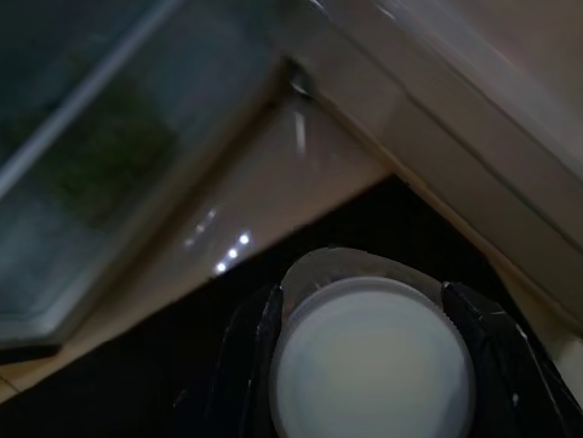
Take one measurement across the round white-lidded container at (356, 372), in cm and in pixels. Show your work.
Real size ≈ 3.4 cm
Endpoints: (272, 362), (475, 388)
Apparent size = sqrt((475 - 272)^2 + (388 - 362)^2) = 205 px
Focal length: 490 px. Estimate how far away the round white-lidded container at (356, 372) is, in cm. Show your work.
Distance = focal length * real size / apparent size = 490 * 3.4 / 205 = 8.1 cm
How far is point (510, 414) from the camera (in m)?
0.069
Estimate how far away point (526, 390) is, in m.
0.070
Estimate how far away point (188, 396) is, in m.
0.069
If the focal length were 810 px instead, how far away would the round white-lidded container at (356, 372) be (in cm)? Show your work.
Distance = focal length * real size / apparent size = 810 * 3.4 / 205 = 13.4 cm
